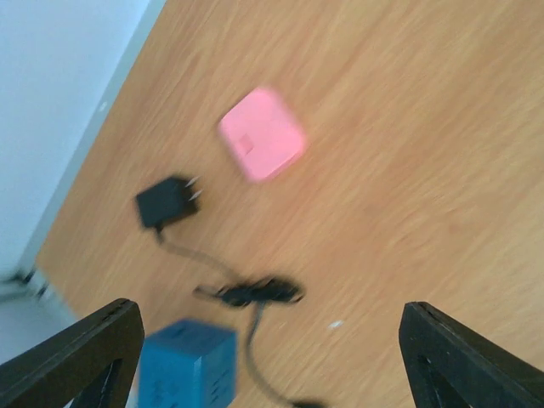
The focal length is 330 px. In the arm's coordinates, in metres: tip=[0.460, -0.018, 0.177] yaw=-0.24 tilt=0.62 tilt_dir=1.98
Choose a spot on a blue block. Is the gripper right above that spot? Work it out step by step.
Blue block: pixel (188, 360)
Where the gripper would land: (361, 255)
Offset right in the picture: about -0.110 m
Offset up in the picture: about -0.075 m
Picture right, in the arm's axes = (cos(yaw), sin(yaw)) = (cos(-0.24), sin(-0.24)) = (0.971, -0.238)
Picture up, in the arm's axes = (-sin(yaw), cos(yaw)) = (0.238, 0.971)
Move = offset right * picture right + offset up * picture up = -0.110 * (0.971, -0.238) + (-0.075) * (0.238, 0.971) = (-0.125, -0.047) m
Target = tip + move = (0.460, -0.018) + (-0.125, -0.047) = (0.335, -0.065) m
Distance to move = sqrt((-0.125)^2 + (-0.047)^2) = 0.134 m
Lined up (within 0.02 m)? 0.134 >= 0.02, so no
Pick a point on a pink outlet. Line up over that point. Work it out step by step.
Pink outlet: pixel (263, 135)
Where the gripper would land: (361, 255)
Offset right in the picture: about -0.073 m
Offset up in the picture: about 0.091 m
Picture right, in the arm's axes = (cos(yaw), sin(yaw)) = (cos(-0.24), sin(-0.24)) = (0.971, -0.238)
Picture up, in the arm's axes = (-sin(yaw), cos(yaw)) = (0.238, 0.971)
Move = offset right * picture right + offset up * picture up = -0.073 * (0.971, -0.238) + 0.091 * (0.238, 0.971) = (-0.049, 0.106) m
Target = tip + move = (0.460, -0.018) + (-0.049, 0.106) = (0.411, 0.088) m
Distance to move = sqrt((-0.049)^2 + 0.106^2) = 0.117 m
Already lined up (within 0.02 m)? 0.117 >= 0.02, so no
